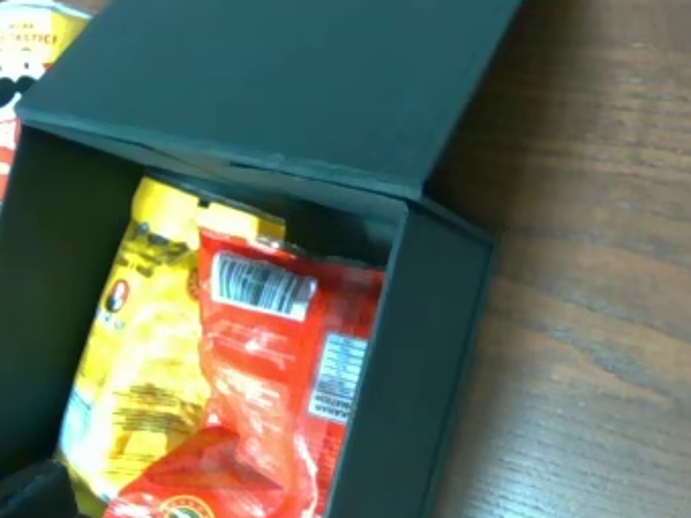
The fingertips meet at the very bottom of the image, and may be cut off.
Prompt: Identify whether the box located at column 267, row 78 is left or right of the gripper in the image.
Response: left

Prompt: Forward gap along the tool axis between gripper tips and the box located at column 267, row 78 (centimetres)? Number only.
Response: 17.7

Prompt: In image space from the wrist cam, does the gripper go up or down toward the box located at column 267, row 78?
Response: up

